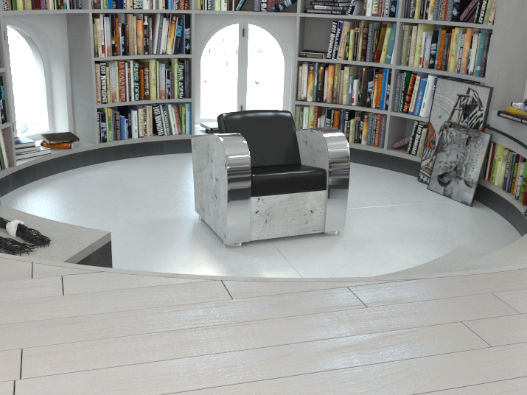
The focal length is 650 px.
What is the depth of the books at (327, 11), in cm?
585.1
